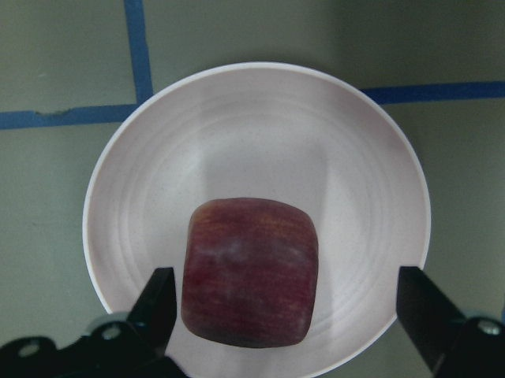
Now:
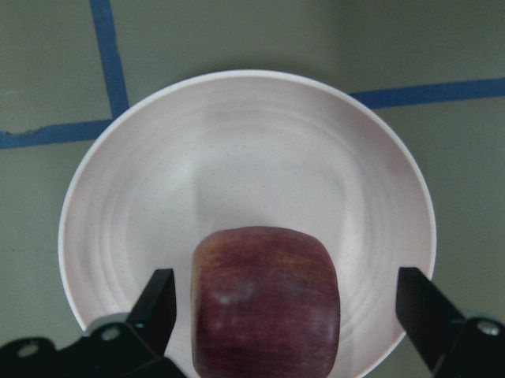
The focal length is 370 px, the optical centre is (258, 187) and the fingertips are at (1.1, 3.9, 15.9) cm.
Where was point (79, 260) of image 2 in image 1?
[99, 234]
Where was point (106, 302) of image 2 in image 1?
[122, 276]
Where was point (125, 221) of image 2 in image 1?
[143, 200]
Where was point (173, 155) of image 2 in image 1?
[192, 139]
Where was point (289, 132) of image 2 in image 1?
[298, 122]
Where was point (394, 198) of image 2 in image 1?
[394, 185]
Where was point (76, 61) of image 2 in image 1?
[107, 49]
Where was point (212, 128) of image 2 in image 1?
[227, 116]
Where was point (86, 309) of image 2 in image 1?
[104, 280]
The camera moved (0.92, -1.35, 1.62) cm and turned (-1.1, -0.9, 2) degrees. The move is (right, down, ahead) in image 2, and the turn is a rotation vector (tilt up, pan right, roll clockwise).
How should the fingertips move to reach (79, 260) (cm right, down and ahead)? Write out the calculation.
Same point in image 1: (99, 234)
Lens distortion: small
With the camera's turn undone = (99, 234) rotated by (1.1, 0.9, -2) degrees = (108, 232)
Parallax in x = 108 - 79 = 29 px
Pixels from centre = 108 - 258 = -150 px
Depth = (focal length · move right - pixels from centre · move ahead) / parallax = (370 · 0.92 - (-150) · 1.62) / 29 = (340.4 - (-243)) / 29 = 583.4 / 29 = 20.1 cm
Right of the camera = (x - centre x) · depth / focal length = (79 - 258) · 20.1 / 370 = -9.7 cm
Down from the camera = (y - centre y) · depth / focal length = (260 - 187) · 20.1 / 370 = 4.0 cm
From the fingertips = (right, down, depth) - fingertips = (-9.7, 4.0, 20.1) - (1.1, 3.9, 15.9) = (-10.8, 0.1, 4.2) cm
Would the fingertips close on that exact spot? no
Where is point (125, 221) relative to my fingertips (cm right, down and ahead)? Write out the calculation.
Same point in image 1: (143, 200)
Lens distortion: small
With the camera's turn undone = (143, 200) rotated by (1.1, 0.9, -2) degrees = (150, 197)
Parallax in x = 150 - 125 = 25 px
Pixels from centre = 150 - 258 = -108 px
Depth = (focal length · move right - pixels from centre · move ahead) / parallax = (370 · 0.92 - (-108) · 1.62) / 25 = (340.4 - (-174.96)) / 25 = 515.36 / 25 = 20.6 cm
Right of the camera = (x - centre x) · depth / focal length = (125 - 258) · 20.6 / 370 = -7.4 cm
Down from the camera = (y - centre y) · depth / focal length = (221 - 187) · 20.6 / 370 = 1.9 cm
From the fingertips = (right, down, depth) - fingertips = (-7.4, 1.9, 20.6) - (1.1, 3.9, 15.9) = (-8.5, -2.0, 4.7) cm
Would the fingertips close on that exact spot? no
